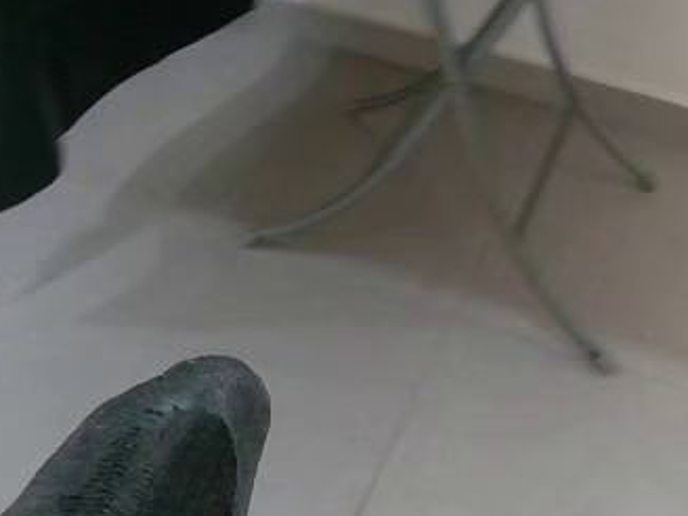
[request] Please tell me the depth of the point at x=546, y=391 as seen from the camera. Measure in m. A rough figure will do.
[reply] It's 1.06 metres away.
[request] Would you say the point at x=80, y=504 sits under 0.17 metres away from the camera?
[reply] Yes
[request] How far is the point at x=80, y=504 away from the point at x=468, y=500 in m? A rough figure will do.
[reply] Close to 0.93 metres.
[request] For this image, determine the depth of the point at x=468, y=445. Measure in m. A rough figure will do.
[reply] About 1.00 metres from the camera.
